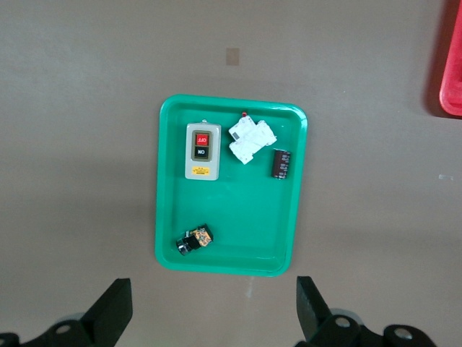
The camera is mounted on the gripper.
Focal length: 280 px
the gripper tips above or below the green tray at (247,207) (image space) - below
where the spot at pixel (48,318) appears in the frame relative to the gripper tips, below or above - below
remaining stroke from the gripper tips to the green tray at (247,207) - 15 inches
